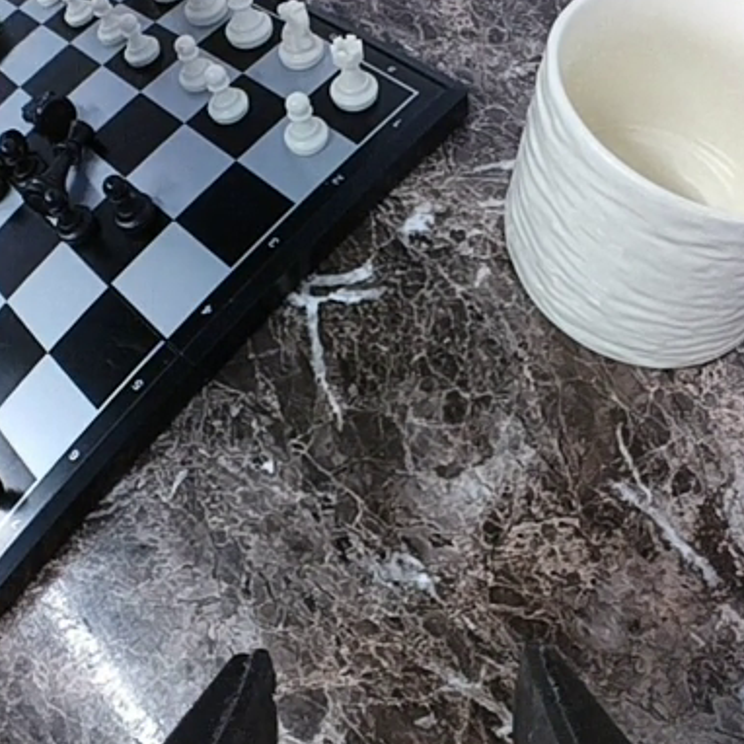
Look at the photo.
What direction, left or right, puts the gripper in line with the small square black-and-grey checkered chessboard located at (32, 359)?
left

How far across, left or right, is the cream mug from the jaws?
3.9 inches right

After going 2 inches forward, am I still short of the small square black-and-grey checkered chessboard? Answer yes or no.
yes

